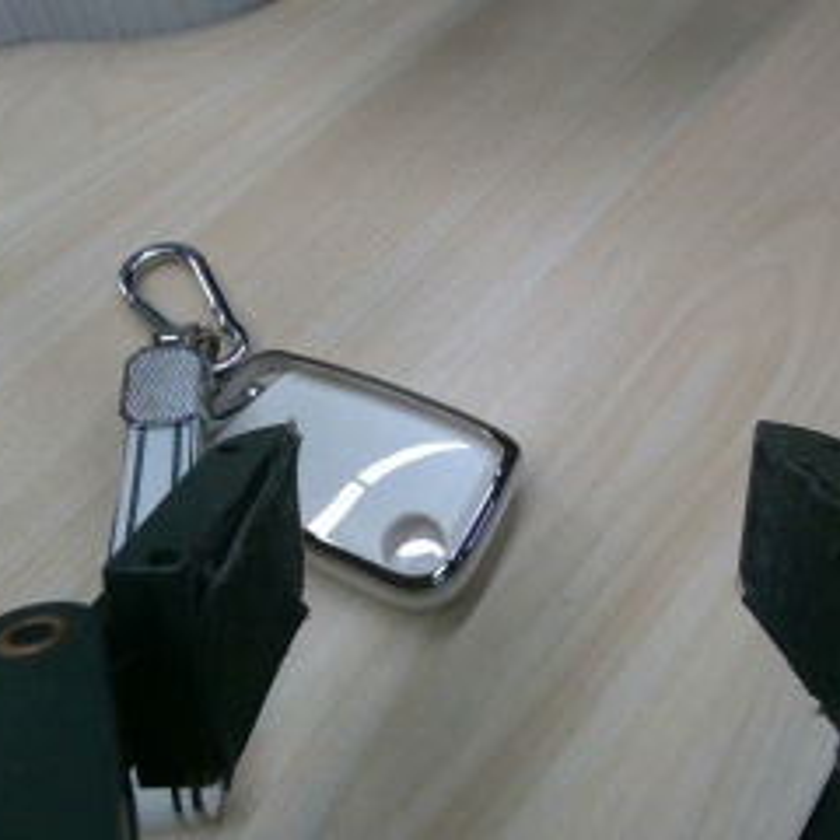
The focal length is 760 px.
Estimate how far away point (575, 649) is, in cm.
15.2
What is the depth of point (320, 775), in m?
0.140
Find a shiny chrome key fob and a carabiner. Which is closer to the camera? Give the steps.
Shiny chrome key fob: at (407, 463), depth ≈ 15.6 cm
Carabiner: at (169, 253), depth ≈ 19.5 cm
Comparison: 15.6 < 19.5
Answer: shiny chrome key fob
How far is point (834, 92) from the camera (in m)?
0.235
